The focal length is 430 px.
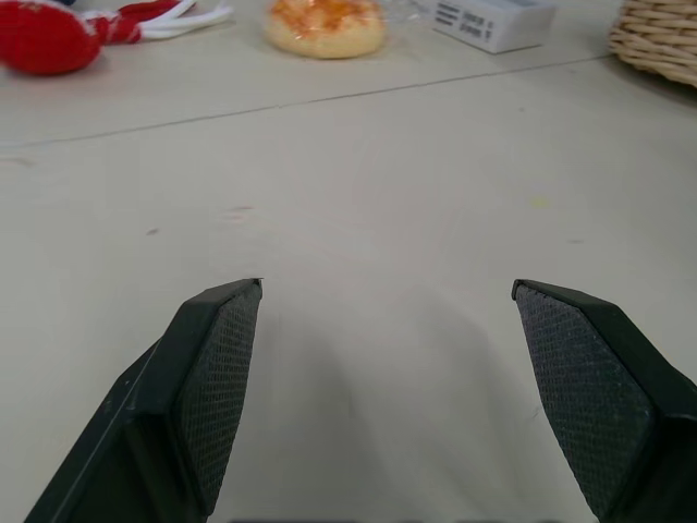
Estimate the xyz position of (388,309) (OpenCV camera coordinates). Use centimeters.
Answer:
(1.3, 1.6, 14.3)

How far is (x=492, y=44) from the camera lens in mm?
352

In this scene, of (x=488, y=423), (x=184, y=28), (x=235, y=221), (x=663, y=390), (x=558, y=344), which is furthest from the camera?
(x=184, y=28)

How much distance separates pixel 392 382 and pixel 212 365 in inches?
2.58

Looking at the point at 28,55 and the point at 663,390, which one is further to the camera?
the point at 28,55

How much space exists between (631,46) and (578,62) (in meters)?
0.04

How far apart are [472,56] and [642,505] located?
1.170ft

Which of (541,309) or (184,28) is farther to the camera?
(184,28)

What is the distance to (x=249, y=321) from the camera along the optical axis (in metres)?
0.10

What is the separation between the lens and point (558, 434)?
0.275 feet

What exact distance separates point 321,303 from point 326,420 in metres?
0.04

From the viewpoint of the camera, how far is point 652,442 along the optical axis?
0.06 metres

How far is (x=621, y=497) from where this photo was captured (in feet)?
0.21

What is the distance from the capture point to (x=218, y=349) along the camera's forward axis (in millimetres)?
74

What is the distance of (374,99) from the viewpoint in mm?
268

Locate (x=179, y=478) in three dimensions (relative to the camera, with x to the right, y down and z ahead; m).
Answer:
(-0.025, 0.032, 0.063)

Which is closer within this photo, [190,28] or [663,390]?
[663,390]

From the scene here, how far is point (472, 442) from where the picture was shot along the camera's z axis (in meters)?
0.11

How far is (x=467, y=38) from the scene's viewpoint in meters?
0.37

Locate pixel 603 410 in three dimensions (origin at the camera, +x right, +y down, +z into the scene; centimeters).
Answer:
(4.1, 2.4, 6.8)

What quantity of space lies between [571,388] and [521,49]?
0.38 meters

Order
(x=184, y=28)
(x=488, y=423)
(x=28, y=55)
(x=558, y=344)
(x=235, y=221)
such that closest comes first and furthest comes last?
1. (x=558, y=344)
2. (x=488, y=423)
3. (x=235, y=221)
4. (x=28, y=55)
5. (x=184, y=28)

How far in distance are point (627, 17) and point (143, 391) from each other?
0.43m
